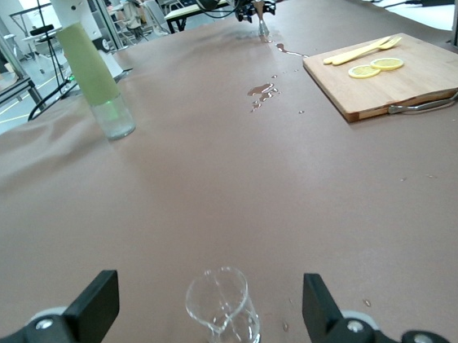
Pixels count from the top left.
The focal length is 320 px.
1. Measure how far the cup at <218, 301> is from the gripper's fingertips.
A) 308 mm B) 145 mm C) 655 mm D) 1393 mm
B) 145 mm
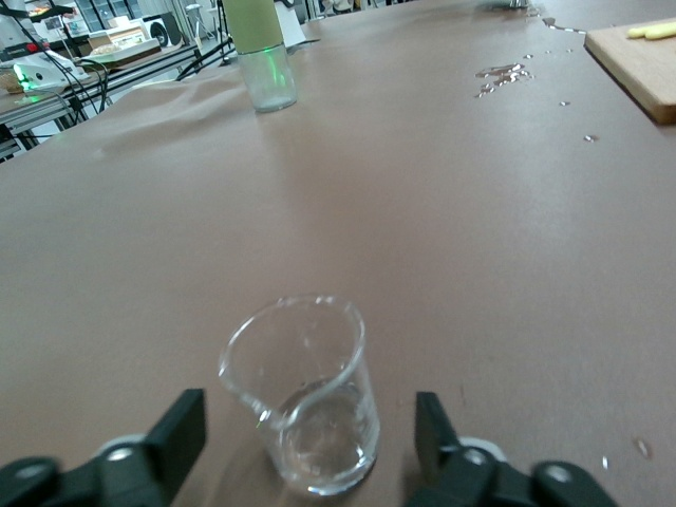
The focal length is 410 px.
2. Measure how far the cup at <292, 361> is from the gripper's fingertips.
A) 61 mm B) 93 mm C) 40 mm D) 26 mm
C) 40 mm
